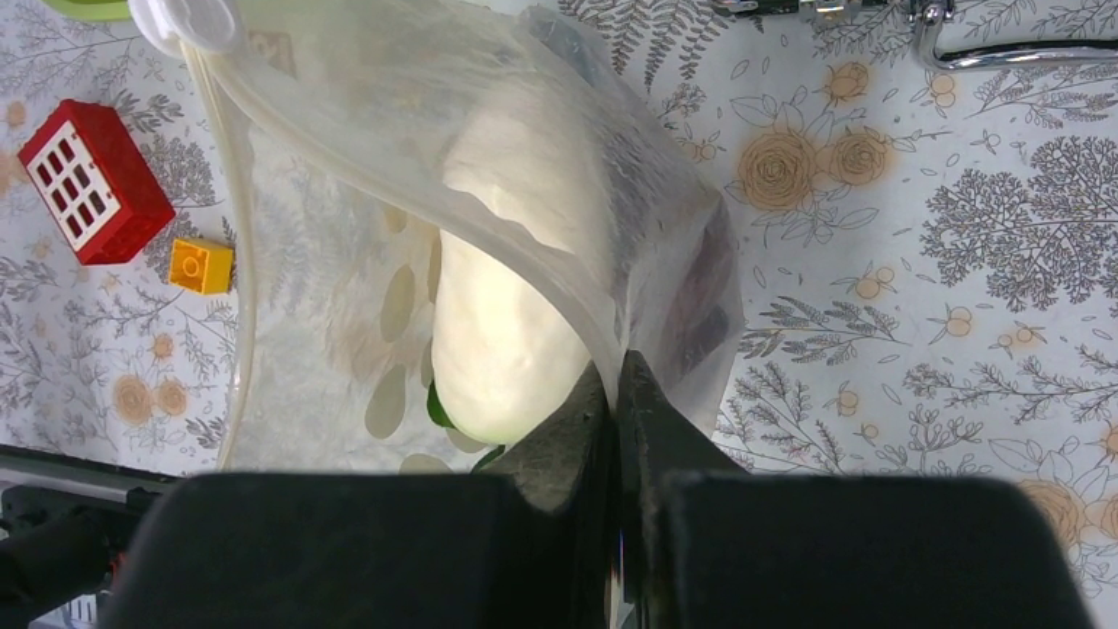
To drag a selection box from the center of the yellow block @ [202, 259] to the center of the red block @ [83, 160] in top-origin pixel coordinates, would the y displacement be positive or negative?
A: positive
B: negative
-> B
Which of the red block @ [83, 160] or the yellow block @ [202, 259] survives longer if the picture is cropped downward from its top?
A: the yellow block
B: the red block
-> A
For a person standing where the camera is and facing the same way, which hand, right or left, is nearer to the red block @ [83, 160]?
A: right
B: left
-> B
If this photo were printed across a two-page spread, which page would the red block @ [83, 160] be on, left or right?
A: left
B: right
-> A
